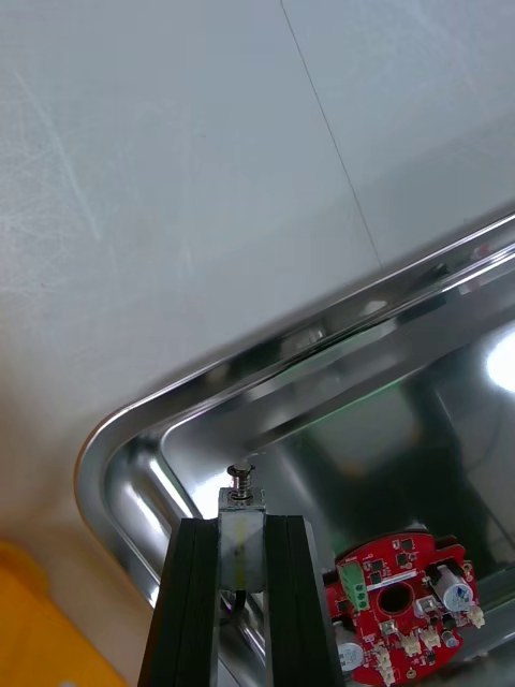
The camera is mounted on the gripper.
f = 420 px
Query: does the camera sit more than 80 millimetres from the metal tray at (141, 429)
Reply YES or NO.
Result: YES
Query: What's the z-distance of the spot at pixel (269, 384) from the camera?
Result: 190 millimetres
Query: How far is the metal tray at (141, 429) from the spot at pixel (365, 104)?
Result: 162 millimetres
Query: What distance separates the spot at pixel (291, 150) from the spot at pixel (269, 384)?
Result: 98 millimetres
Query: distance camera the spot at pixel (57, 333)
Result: 173 millimetres
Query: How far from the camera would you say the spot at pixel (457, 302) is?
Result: 191 millimetres
